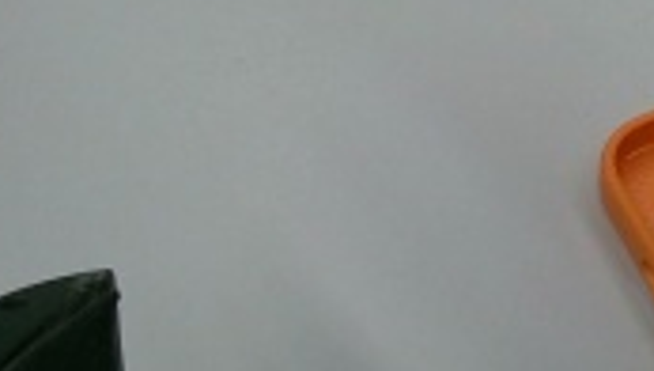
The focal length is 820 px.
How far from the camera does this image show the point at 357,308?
0.554 feet

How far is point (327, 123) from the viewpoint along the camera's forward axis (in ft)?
0.659

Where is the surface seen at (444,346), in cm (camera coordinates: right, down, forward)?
(2.3, 3.2, 15.9)

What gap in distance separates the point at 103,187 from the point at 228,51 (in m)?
0.049

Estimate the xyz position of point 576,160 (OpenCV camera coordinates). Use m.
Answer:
(0.056, -0.006, 0.179)

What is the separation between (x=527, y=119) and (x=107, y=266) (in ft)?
0.329

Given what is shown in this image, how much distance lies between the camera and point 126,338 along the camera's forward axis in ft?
0.580

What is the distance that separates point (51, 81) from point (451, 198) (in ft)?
0.379

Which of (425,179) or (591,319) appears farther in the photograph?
(425,179)

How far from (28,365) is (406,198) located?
0.386 feet

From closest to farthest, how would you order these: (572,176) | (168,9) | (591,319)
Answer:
(591,319)
(572,176)
(168,9)

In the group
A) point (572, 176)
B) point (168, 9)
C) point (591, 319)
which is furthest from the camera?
point (168, 9)

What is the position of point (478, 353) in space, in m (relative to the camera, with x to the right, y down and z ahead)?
(0.030, 0.033, 0.157)

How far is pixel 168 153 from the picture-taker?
206 mm

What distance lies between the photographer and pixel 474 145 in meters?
0.187

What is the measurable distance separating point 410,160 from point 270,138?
3.5cm

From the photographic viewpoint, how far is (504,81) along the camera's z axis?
0.647ft

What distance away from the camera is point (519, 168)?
18.1 centimetres

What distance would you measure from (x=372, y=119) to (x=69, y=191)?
0.074 meters

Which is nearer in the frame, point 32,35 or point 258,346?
point 258,346

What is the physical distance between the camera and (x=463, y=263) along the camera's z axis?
17.0cm

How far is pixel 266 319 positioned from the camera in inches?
6.78
